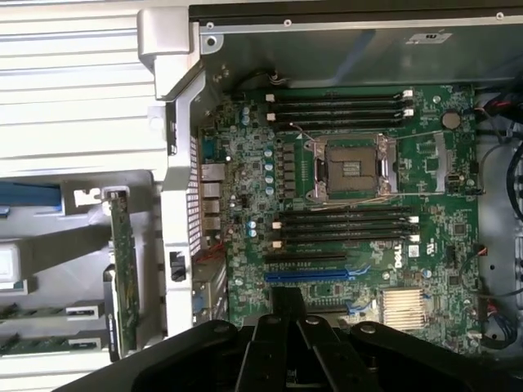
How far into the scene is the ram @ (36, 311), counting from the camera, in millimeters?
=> About 374 mm.
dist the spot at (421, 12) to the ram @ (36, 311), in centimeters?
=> Just about 47.9 cm.
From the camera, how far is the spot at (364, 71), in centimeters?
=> Depth: 31.6 cm.
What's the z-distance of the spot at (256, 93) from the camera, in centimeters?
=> I'd estimate 35.4 cm.
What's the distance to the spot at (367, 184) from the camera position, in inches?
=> Around 14.0 in.
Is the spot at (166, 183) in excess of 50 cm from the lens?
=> Nope
